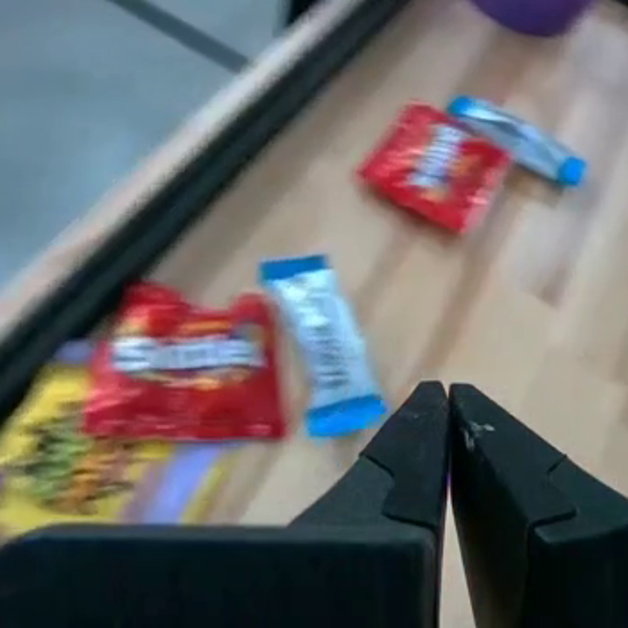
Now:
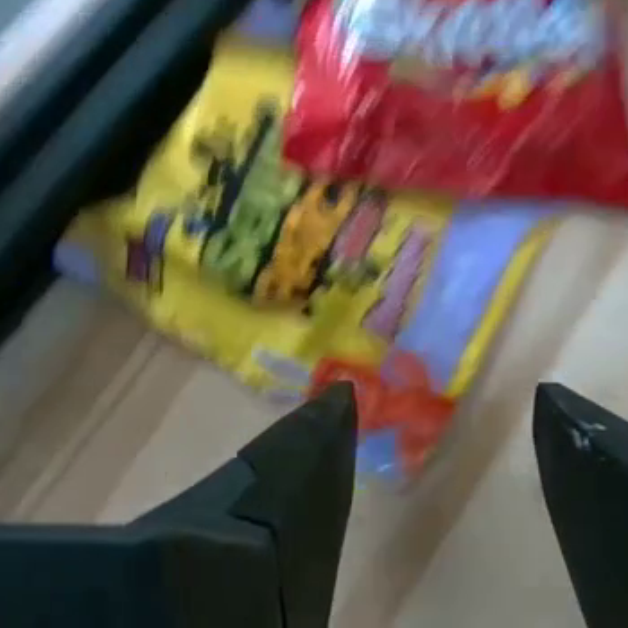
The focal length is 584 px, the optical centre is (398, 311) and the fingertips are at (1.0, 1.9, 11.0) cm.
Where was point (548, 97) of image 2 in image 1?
[233, 384]
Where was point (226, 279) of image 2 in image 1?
[43, 496]
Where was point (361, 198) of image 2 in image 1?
[124, 446]
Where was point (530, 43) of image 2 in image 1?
[224, 358]
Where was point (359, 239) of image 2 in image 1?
[120, 469]
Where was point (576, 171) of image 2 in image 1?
[247, 423]
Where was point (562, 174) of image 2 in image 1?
[240, 425]
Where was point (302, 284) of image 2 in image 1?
[87, 495]
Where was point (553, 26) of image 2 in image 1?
[236, 348]
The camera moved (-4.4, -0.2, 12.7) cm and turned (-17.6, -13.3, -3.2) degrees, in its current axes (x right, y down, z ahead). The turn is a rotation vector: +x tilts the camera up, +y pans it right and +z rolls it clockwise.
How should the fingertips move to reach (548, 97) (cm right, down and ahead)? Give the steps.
In image 1: (233, 384)
Lens distortion: small
Without the rotation = (233, 384) rotated by (17.6, 13.3, 3.2) degrees = (374, 198)
Parallax in x = 374 − 548 = -174 px
Pixels from centre = 374 − 398 = -24 px
Depth = (focal length × move right − pixels from centre × move ahead) / parallax = (584 × (-4.4) − (-24) × 12.7) / (-174) = (-2569.6 − (-304.8)) / (-174) = -2264.8 / (-174) = 13.0 cm
Right of the camera = (x − centre x) × depth / focal length = (548 − 398) × 13.0 / 584 = 3.3 cm
Down from the camera = (y − centre y) × depth / focal length = (97 − 311) × 13.0 / 584 = -4.8 cm
From the fingertips = (right, down, depth) − fingertips = (3.3, -4.8, 13.0) − (1.0, 1.9, 11.0) = (2.3, -6.7, 2.0) cm
Would the fingertips close on that exact spot? no
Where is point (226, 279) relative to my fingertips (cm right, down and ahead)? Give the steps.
In image 1: (43, 496)
Lens distortion: small, but there's too little parallax to triangulate reliably
Depth by eye ≈ 11.3 cm
Right of the camera = (x − centre x) × depth / focal length = (226 − 398) × 11.3 / 584 = -3.3 cm
Down from the camera = (y − centre y) × depth / focal length = (279 − 311) × 11.3 / 584 = -0.6 cm
From the fingertips = (right, down, depth) − fingertips = (-3.3, -0.6, 11.3) − (1.0, 1.9, 11.0) = (-4.3, -2.5, 0.3) cm
Would the fingertips close on that exact spot? no
